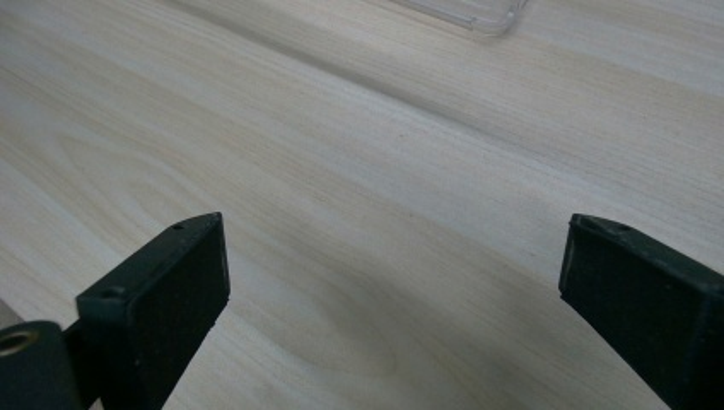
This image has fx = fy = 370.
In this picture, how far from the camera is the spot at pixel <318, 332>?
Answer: About 13cm.
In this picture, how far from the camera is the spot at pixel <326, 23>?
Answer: About 16cm.
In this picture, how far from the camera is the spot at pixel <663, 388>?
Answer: About 7cm.
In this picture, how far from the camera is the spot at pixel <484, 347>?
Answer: About 11cm.
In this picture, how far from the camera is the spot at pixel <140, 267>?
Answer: About 7cm.
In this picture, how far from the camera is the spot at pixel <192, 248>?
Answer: About 7cm.
